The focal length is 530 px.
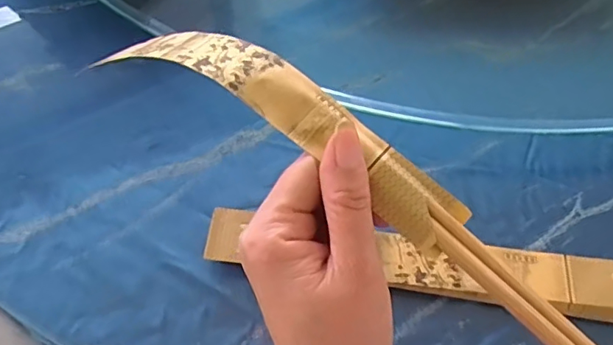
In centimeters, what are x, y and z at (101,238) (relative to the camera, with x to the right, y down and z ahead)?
(-13.2, 4.2, 34.3)

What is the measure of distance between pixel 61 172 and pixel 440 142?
26.8 cm

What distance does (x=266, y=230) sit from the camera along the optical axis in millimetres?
215

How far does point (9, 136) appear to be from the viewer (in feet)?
1.229

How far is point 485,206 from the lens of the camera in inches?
14.35

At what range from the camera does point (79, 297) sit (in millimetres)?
322

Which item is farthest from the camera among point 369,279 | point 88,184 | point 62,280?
point 88,184

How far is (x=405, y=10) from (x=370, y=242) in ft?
0.924

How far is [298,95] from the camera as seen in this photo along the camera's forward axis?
23.4cm

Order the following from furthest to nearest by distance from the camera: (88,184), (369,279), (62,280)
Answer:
1. (88,184)
2. (62,280)
3. (369,279)

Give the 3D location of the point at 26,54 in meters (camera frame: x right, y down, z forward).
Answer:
(-0.215, -0.091, 0.410)

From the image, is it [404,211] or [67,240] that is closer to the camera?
[404,211]

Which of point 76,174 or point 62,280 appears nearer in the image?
point 62,280

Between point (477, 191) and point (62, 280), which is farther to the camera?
point (477, 191)

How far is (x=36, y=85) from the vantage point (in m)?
0.397

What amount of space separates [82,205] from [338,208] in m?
0.213

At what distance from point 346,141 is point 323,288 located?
0.059 m

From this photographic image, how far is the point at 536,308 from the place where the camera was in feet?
0.701

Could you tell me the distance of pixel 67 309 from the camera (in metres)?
0.317

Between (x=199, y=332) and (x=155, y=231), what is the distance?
0.236 ft

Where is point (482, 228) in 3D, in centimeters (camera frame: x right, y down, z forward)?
(11.7, 3.8, 35.6)

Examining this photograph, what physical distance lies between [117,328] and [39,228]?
8.7 cm

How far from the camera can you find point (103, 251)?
0.338 meters
